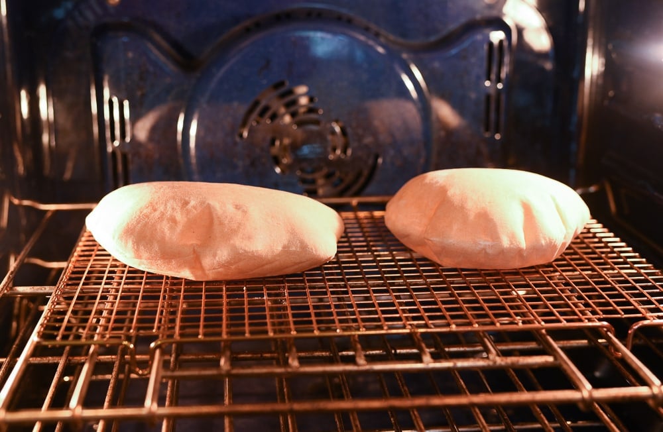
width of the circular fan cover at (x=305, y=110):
20.6 cm
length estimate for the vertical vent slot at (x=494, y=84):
9.4 cm
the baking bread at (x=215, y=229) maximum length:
18.4 cm
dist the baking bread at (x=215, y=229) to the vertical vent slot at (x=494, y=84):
30.7 cm
